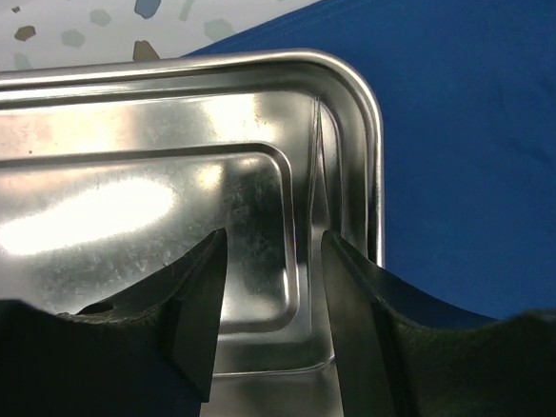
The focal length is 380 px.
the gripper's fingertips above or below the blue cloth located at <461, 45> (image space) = below
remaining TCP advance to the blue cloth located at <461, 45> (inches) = 3
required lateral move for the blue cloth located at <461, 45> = right
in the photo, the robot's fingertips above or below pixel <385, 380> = above
